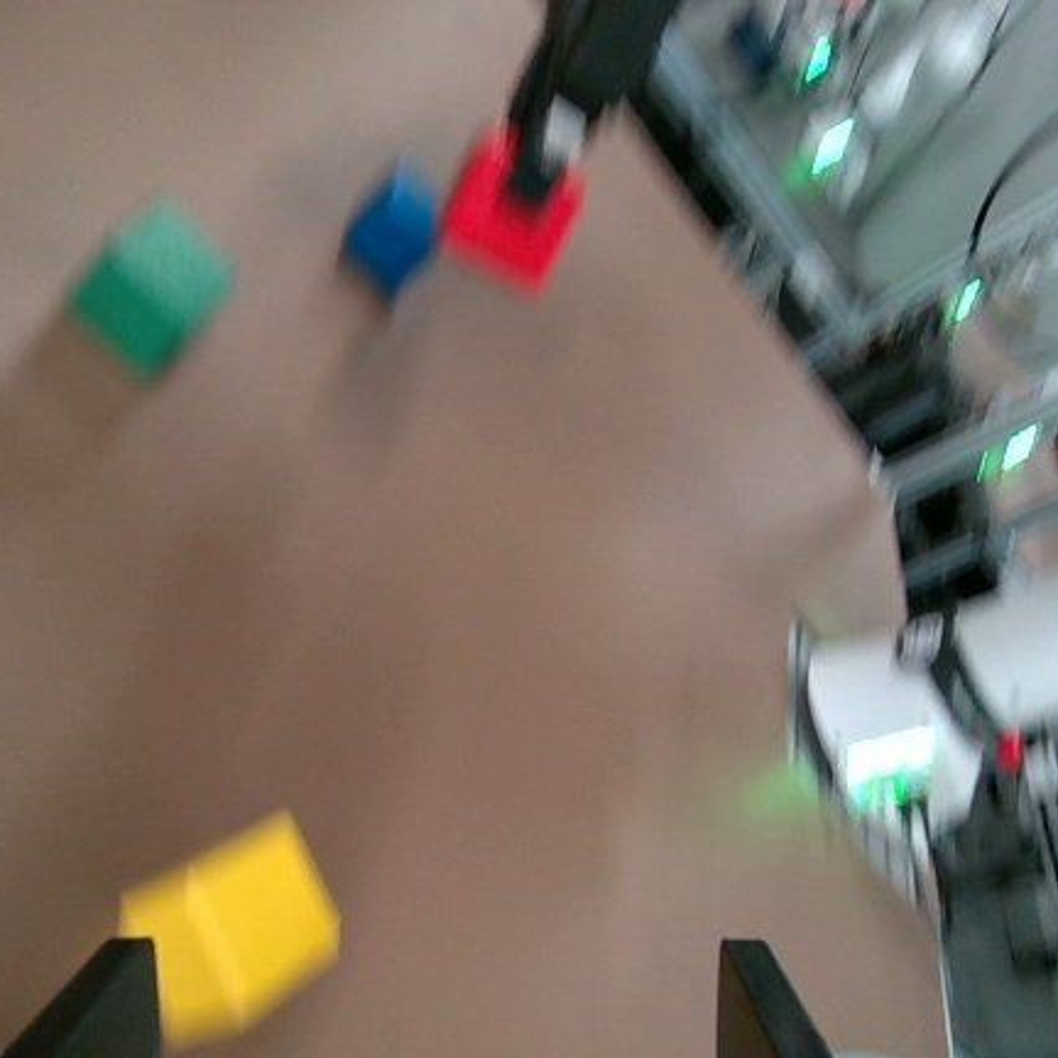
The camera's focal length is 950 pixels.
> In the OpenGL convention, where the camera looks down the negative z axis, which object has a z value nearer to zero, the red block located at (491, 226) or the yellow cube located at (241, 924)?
The yellow cube
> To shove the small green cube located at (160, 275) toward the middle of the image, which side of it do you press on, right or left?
Left
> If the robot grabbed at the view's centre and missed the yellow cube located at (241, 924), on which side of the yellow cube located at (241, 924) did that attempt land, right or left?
Right
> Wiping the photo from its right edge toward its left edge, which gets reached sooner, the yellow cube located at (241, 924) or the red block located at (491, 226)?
The red block
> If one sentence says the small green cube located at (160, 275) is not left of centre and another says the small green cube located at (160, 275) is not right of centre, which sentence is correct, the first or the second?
The second
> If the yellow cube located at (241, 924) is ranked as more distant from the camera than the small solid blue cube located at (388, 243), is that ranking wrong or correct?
Wrong
